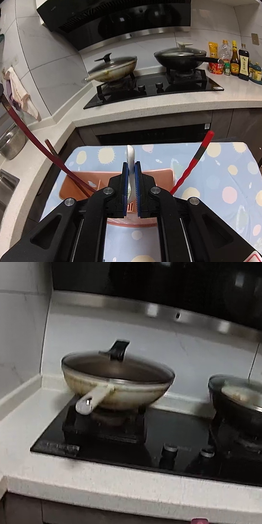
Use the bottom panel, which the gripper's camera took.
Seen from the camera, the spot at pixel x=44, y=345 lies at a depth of 1.09 m.
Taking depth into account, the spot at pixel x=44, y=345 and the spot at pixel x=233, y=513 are 0.89 m apart.
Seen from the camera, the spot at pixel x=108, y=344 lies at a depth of 1.07 m.
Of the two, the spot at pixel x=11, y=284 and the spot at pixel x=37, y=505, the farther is the spot at pixel x=11, y=284.
